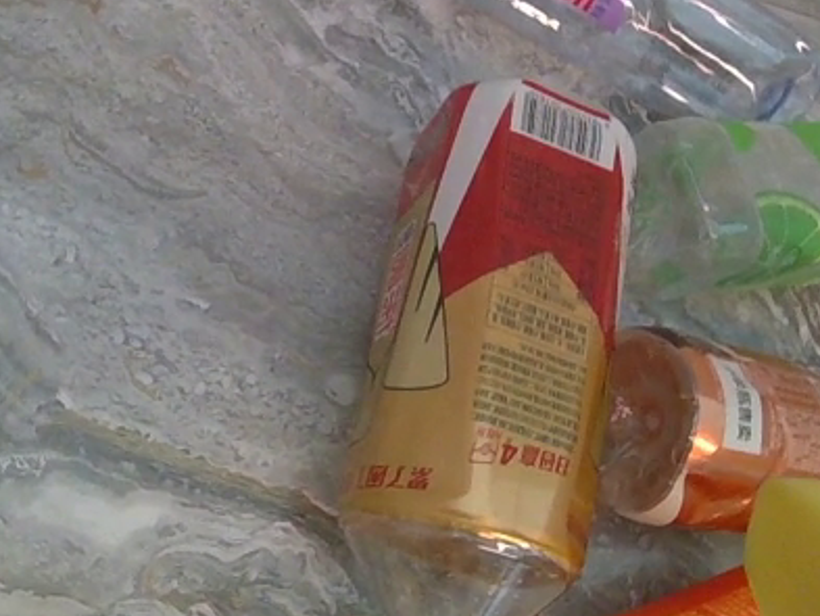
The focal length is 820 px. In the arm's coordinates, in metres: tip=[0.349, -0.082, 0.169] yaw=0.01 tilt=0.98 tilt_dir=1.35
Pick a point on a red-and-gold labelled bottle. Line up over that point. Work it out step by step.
Red-and-gold labelled bottle: at (493, 343)
Spot straight below the gripper: (166, 603)
Error right in the image: about 0.069 m
Error up in the image: about 0.058 m
Image right, in the arm's axes = (cos(yaw), sin(yaw)) = (cos(0.01), sin(0.01)) = (1.000, 0.010)
Image up, in the arm's axes = (-sin(yaw), cos(yaw)) = (-0.010, 1.000)
Move = error right * image right + error up * image up = 0.069 * (1.000, 0.010) + 0.058 * (-0.010, 1.000) = (0.068, 0.059) m
Goal = tip + move = (0.349, -0.082) + (0.068, 0.059) = (0.417, -0.023) m
Length of the move = sqrt(0.068^2 + 0.059^2) = 0.090 m
Already lined up (within 0.02 m)? 0.090 >= 0.02, so no
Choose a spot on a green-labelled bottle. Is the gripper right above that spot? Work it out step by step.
Green-labelled bottle: at (787, 201)
Spot straight below the gripper: (166, 603)
Error right in the image: about 0.186 m
Error up in the image: about 0.122 m
Image right, in the arm's axes = (cos(yaw), sin(yaw)) = (cos(0.01), sin(0.01)) = (1.000, 0.010)
Image up, in the arm's axes = (-sin(yaw), cos(yaw)) = (-0.010, 1.000)
Move = error right * image right + error up * image up = 0.186 * (1.000, 0.010) + 0.122 * (-0.010, 1.000) = (0.185, 0.124) m
Goal = tip + move = (0.349, -0.082) + (0.185, 0.124) = (0.534, 0.042) m
Length of the move = sqrt(0.185^2 + 0.124^2) = 0.223 m
Lined up (within 0.02 m)? 0.223 >= 0.02, so no
